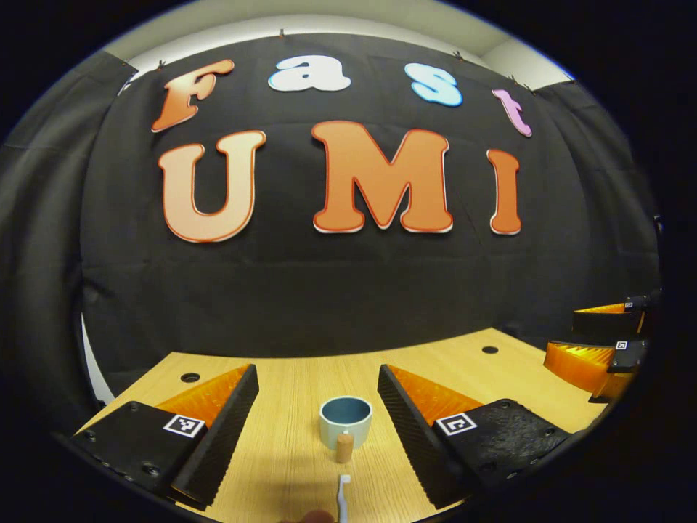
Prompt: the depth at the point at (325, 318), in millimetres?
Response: 589 millimetres

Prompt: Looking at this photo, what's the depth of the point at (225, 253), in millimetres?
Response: 508 millimetres

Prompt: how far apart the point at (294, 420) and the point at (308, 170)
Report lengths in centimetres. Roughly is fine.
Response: 59 centimetres

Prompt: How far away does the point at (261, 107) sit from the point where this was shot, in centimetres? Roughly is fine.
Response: 44 centimetres

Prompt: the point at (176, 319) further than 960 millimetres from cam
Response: No

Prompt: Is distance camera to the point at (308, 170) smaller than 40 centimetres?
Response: No

